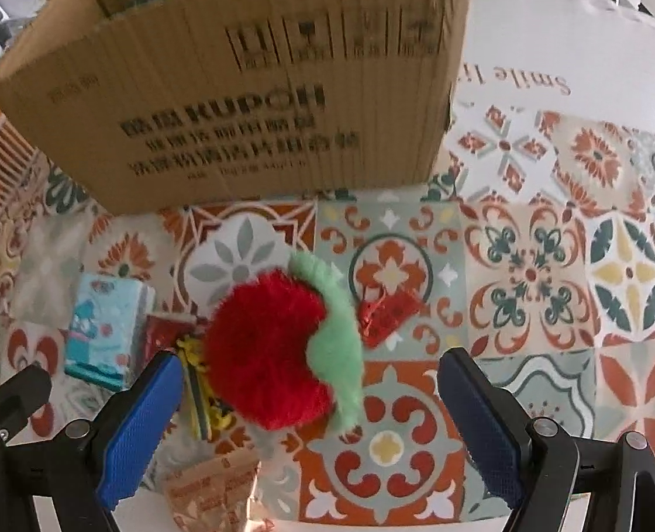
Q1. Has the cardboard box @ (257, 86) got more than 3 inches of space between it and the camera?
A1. yes

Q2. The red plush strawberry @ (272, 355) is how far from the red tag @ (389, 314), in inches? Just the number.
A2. 3.3

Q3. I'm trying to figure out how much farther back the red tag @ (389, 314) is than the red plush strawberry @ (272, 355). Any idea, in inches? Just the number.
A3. 2.4

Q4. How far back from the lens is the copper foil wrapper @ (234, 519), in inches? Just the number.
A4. 5.7

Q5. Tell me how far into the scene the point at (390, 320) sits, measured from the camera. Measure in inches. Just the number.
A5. 8.0

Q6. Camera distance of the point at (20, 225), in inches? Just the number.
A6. 10.2

